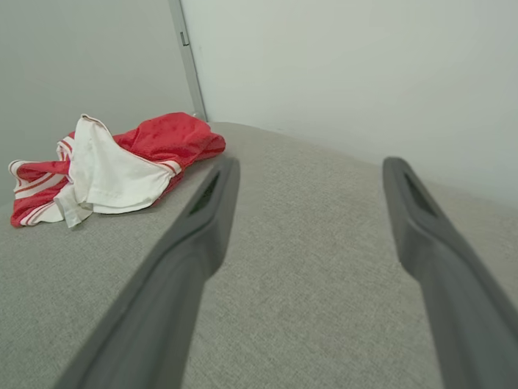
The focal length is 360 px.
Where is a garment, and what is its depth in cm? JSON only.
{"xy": [112, 173], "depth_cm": 43.7}
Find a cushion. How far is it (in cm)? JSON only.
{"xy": [311, 346], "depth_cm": 25.7}
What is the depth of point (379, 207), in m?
0.405
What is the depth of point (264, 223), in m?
0.386
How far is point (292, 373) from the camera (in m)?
0.242
